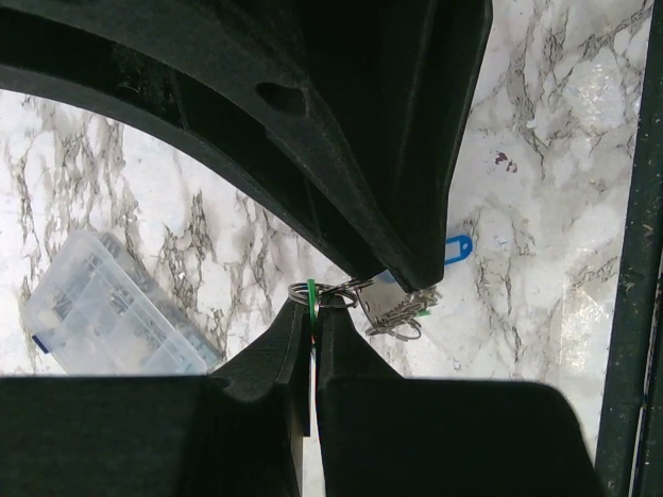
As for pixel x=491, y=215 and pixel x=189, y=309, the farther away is pixel x=189, y=309.
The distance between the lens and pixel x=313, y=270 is three hundred ninety-four millimetres.
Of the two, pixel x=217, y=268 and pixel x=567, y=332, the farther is pixel x=217, y=268.
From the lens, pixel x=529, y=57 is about three hundred twenty-one millimetres away.
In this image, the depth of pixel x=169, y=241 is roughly four hundred forty-three millimetres.
